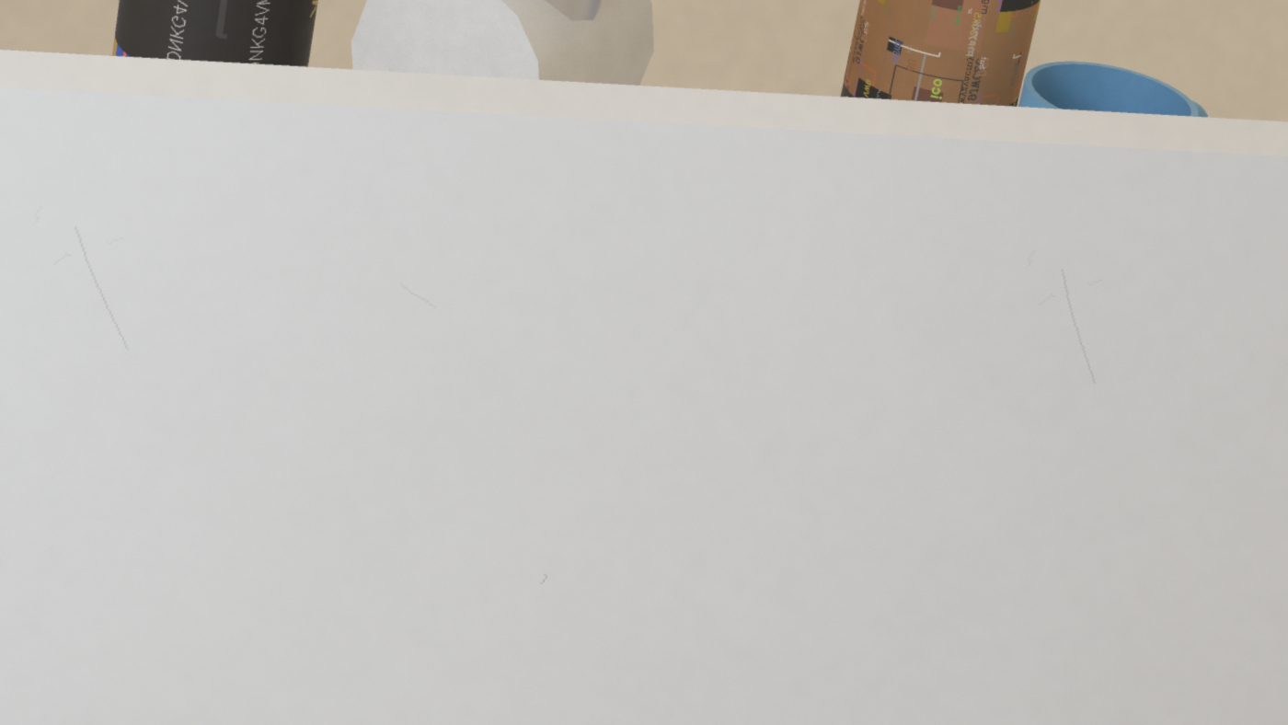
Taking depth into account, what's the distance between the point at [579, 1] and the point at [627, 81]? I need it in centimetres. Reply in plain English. I'd say 5.9 centimeters.
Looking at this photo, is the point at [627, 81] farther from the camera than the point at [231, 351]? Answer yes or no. yes
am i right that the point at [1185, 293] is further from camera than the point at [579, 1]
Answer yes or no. no
